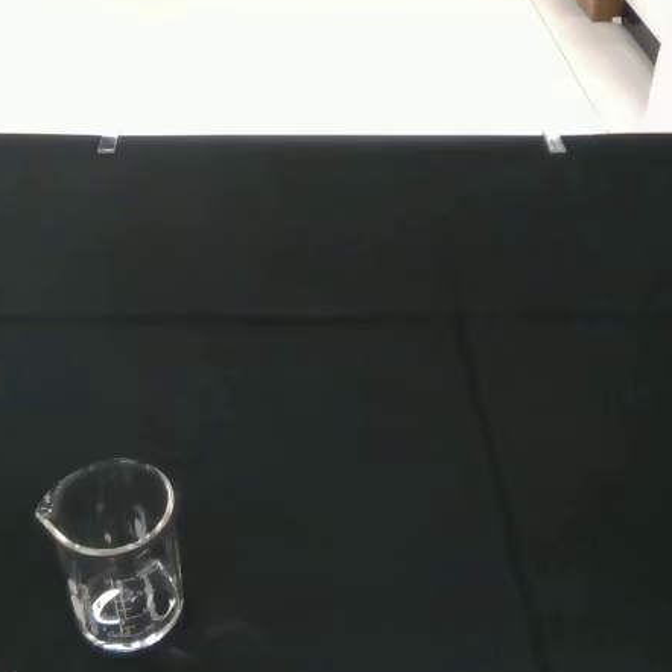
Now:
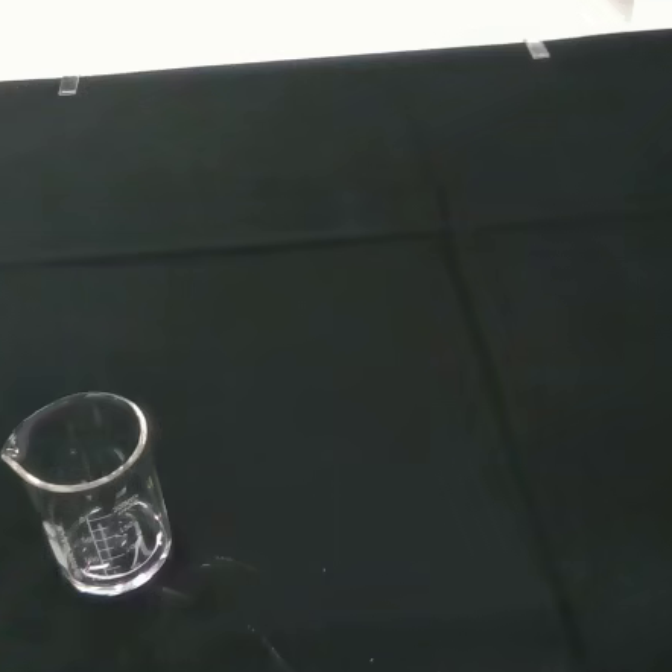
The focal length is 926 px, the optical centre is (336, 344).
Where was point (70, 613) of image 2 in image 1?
[84, 666]
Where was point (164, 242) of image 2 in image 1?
[191, 306]
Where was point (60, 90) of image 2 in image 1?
[99, 148]
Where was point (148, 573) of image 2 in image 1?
[159, 634]
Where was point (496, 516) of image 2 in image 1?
[491, 602]
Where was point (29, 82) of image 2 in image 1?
[69, 137]
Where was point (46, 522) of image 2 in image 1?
[71, 579]
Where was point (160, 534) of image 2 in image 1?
[174, 597]
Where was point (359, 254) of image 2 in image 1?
[375, 333]
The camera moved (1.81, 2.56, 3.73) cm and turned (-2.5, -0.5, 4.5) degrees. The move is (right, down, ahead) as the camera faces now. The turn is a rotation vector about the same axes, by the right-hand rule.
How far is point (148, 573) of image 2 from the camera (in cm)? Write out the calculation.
Same point in image 1: (159, 634)
Lens distortion: small
With the camera's turn undone = (159, 634) rotated by (2.5, 0.5, -4.5) degrees = (191, 602)
Shift in x = 191 - 148 = 43 px
Pixels from centre = 191 - 336 = -145 px
Depth = (focal length * move right - pixels from centre * move ahead) / shift = (926 * 1.81 - (-145) * 3.73) / 43 = (1676.06 - (-540.85)) / 43 = 2216.91 / 43 = 51.6 cm
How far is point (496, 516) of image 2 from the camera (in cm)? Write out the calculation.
Same point in image 1: (491, 602)
Lens distortion: small
With the camera's turn undone = (491, 602) rotated by (2.5, 0.5, -4.5) degrees = (516, 546)
Shift in y = 546 - 516 = 30 px
Pixels from centre = 546 - 344 = 202 px
Depth = (focal length * move down - pixels from centre * move ahead) / shift = (926 * 2.56 - 202 * 3.73) / 30 = (2370.56 - 753.46) / 30 = 1617.1 / 30 = 53.9 cm
